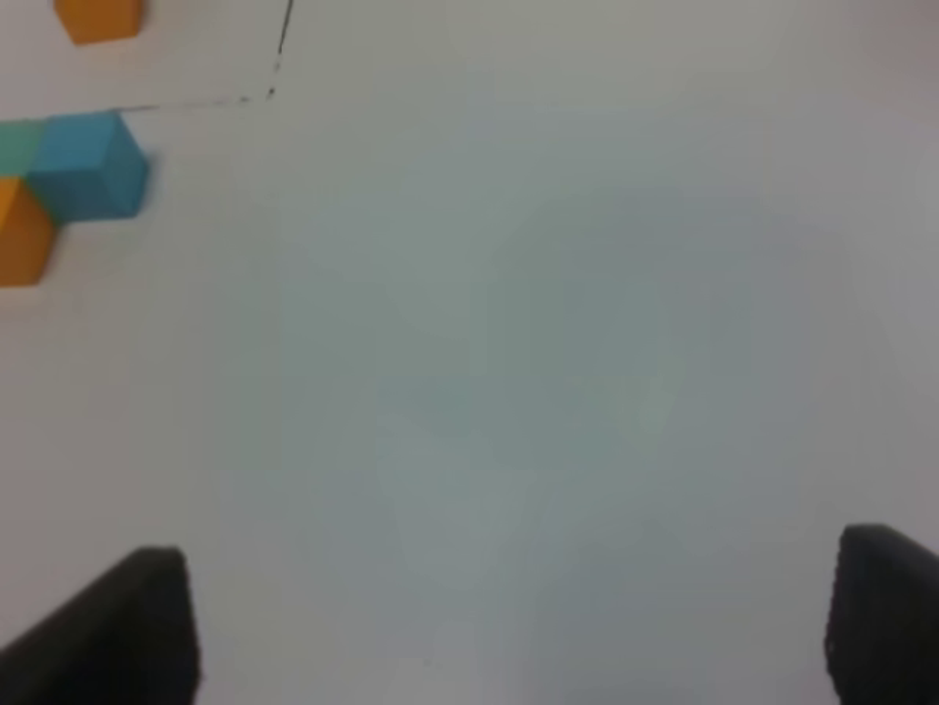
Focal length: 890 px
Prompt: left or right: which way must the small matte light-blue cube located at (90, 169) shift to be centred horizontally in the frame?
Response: Right.

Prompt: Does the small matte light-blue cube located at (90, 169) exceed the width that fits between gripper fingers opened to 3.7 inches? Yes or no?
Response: No.

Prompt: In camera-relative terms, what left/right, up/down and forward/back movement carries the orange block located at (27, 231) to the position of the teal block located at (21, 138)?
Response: 0.3 inches left, 1.8 inches up, 0.3 inches forward.

